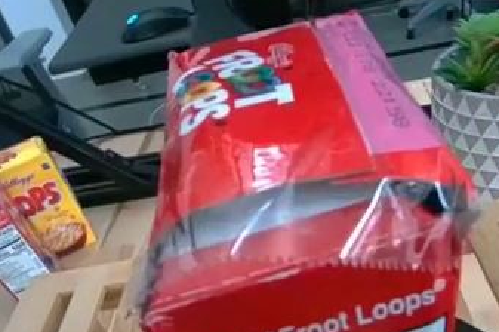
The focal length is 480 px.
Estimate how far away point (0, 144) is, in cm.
56.7
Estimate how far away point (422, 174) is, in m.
0.060
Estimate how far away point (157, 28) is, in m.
0.863
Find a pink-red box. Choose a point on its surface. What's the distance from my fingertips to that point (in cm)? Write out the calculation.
Where the fingertips would meet: at (336, 319), depth ≈ 10.9 cm
Pink-red box: at (302, 223), depth ≈ 5.7 cm
Ahead = object depth - fingertip depth = 5.7 - 10.9 = -5.2 cm
Right of the fingertips ≈ -0.9 cm
Down from the fingertips ≈ -2.0 cm
Distance = √(ahead² + right² + down²) = √((-5.2)² + (-0.9)² + (-2.0)²) = 5.6 cm
